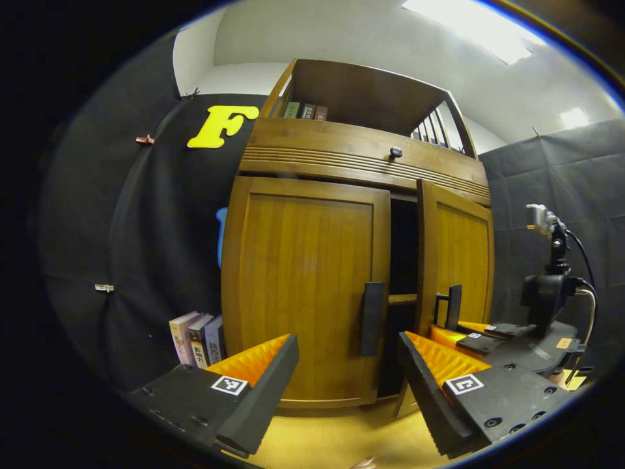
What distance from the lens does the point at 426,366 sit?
3.03 inches

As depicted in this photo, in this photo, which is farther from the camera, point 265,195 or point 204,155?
point 204,155

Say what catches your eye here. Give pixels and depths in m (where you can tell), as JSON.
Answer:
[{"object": "floor", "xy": [329, 436]}, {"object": "handle", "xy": [452, 306]}, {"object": "wooden shoe cabinet", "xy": [355, 153], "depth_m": 0.363}, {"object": "small knob", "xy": [395, 152], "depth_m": 0.347}]

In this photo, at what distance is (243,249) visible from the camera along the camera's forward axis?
32.1cm

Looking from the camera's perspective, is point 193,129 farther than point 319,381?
Yes

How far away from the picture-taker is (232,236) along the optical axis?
319 mm

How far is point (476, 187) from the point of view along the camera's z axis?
37.2 cm

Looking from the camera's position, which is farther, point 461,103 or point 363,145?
point 461,103

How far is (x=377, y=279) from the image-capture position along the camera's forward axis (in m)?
0.33

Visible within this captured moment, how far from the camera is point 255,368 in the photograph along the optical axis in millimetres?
92

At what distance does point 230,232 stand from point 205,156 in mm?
663

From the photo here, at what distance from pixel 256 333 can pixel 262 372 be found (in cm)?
24.4

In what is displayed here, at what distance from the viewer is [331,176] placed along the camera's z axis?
35.1cm

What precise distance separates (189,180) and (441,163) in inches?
34.76

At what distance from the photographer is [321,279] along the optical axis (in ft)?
1.07

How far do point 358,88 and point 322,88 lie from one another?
135 millimetres

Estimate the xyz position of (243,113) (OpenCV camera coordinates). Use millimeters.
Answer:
(-358, -644, 802)

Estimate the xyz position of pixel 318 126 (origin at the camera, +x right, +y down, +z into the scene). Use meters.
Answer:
(0.003, -0.247, 0.370)
